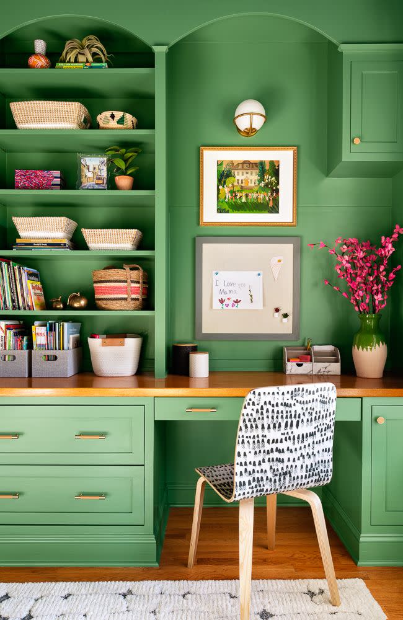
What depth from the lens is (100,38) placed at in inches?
93.2

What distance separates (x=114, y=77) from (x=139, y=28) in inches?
10.2

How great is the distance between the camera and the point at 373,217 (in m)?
2.49

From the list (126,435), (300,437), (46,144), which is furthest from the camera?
(46,144)

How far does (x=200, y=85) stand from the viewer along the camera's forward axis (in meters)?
2.50

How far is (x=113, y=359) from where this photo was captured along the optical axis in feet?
7.30

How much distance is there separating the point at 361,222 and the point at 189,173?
1.07 meters

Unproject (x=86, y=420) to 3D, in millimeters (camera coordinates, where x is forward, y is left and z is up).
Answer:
(1938, 535, -512)

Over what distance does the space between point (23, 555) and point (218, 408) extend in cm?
114

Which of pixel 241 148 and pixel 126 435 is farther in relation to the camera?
pixel 241 148

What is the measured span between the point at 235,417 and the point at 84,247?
1.35m

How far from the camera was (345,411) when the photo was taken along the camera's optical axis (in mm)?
1940

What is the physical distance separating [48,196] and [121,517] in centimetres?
168

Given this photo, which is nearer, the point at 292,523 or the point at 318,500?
the point at 318,500

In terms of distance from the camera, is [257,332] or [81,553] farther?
[257,332]

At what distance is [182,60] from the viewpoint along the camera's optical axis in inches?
98.0

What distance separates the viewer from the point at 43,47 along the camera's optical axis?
2199 mm

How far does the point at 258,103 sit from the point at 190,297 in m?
1.17

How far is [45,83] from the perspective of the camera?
2.25 meters

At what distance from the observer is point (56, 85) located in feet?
7.47

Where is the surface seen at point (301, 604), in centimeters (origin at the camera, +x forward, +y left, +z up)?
(170, -41, -120)

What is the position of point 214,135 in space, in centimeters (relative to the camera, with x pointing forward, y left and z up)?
(250, -8, 105)

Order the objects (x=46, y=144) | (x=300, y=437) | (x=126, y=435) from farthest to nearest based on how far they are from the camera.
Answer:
(x=46, y=144)
(x=126, y=435)
(x=300, y=437)
